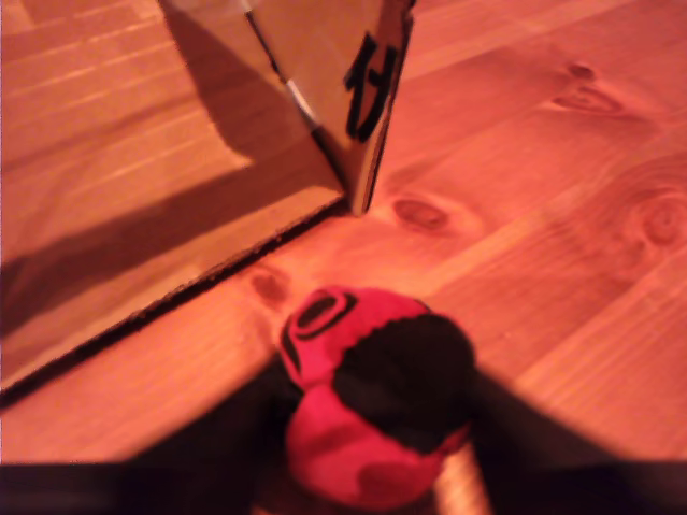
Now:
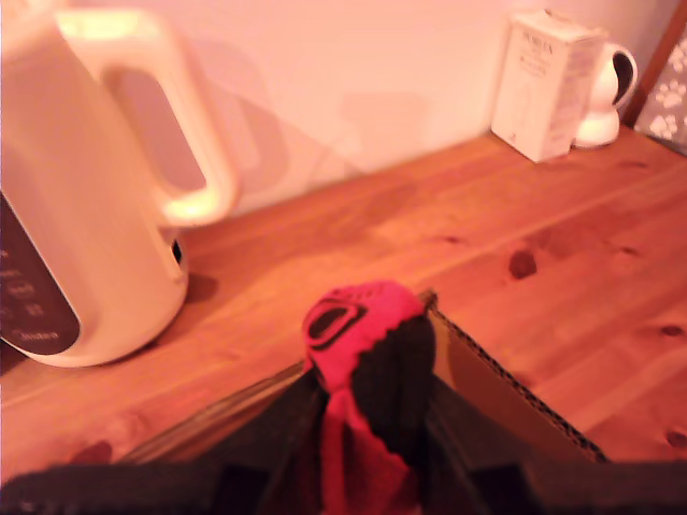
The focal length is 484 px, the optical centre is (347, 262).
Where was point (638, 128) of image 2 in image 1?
out of view
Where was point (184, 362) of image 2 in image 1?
out of view
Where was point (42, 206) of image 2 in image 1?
out of view
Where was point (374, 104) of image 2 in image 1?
out of view
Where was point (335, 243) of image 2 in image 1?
out of view
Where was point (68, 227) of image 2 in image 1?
out of view
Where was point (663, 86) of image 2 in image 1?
out of view
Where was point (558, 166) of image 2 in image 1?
out of view
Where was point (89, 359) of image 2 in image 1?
out of view
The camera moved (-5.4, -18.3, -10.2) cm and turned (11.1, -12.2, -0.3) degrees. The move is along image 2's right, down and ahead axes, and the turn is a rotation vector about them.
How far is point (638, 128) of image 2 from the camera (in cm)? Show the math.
Match in image 1: out of view, so can't triangulate
Depth by eye: about 66.2 cm
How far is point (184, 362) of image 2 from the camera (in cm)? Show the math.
Match in image 1: out of view, so can't triangulate
Depth by eye: about 41.0 cm
